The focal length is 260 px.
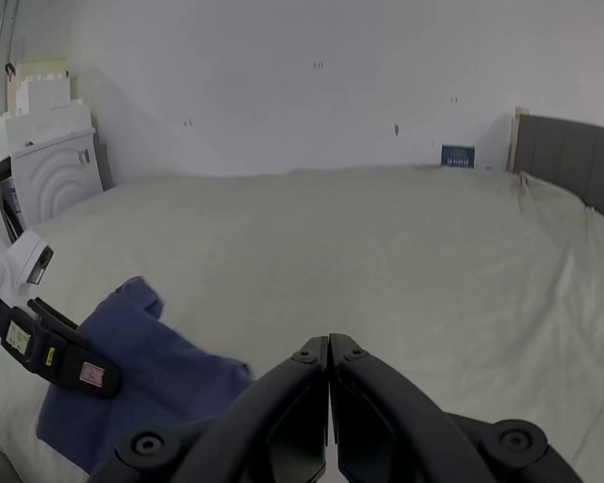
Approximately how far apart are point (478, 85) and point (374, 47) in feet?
1.676

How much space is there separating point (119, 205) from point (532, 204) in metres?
1.363

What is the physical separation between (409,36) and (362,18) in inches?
8.60

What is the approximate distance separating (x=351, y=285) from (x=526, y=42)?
4.789 ft

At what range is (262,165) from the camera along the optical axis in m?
1.158

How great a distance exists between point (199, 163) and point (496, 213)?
1241 millimetres

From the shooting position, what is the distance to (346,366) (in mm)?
79

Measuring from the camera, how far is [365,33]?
0.826 m

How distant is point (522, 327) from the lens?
249 millimetres

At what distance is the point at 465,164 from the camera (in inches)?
40.15

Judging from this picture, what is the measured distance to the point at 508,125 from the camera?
2.917 feet

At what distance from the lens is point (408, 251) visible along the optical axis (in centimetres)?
43.9

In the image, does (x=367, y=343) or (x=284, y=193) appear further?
(x=284, y=193)

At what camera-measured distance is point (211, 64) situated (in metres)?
0.961

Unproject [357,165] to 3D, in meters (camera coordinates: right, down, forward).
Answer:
(0.244, -0.338, 1.104)

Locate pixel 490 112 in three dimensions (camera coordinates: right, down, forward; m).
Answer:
(0.866, -0.599, 0.881)

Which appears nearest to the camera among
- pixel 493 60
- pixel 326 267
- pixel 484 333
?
pixel 484 333

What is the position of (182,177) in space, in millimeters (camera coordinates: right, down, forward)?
(-597, -306, 1176)

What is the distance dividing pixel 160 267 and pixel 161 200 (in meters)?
0.468

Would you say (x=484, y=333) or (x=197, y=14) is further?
(x=197, y=14)

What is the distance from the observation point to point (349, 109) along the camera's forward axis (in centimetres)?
99.4

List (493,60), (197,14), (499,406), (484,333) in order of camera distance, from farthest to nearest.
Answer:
(197,14) > (493,60) > (484,333) > (499,406)

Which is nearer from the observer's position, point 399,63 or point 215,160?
point 399,63
